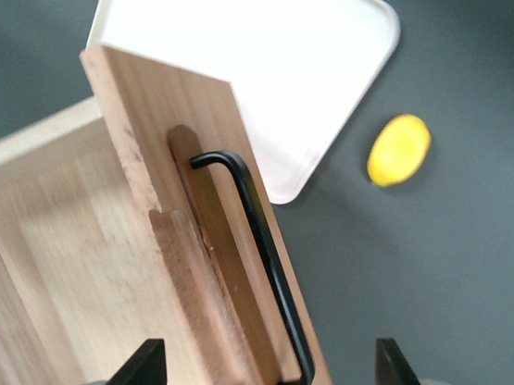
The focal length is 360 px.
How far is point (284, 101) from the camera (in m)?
0.451
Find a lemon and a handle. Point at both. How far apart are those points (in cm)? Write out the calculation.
Lemon: at (398, 149), depth: about 38.4 cm
Handle: at (274, 268), depth: about 20.3 cm
Difference in the image plane: about 16.4 cm
Depth difference = 38.4 - 20.3 = 18.1 cm
Total distance = sqrt(difference in the image plane^2 + depth difference^2) = sqrt(16.4^2 + 18.1^2) = 24.4 cm
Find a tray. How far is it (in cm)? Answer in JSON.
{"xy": [267, 65], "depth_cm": 44.6}
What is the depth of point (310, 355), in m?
0.213
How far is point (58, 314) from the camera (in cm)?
36.7
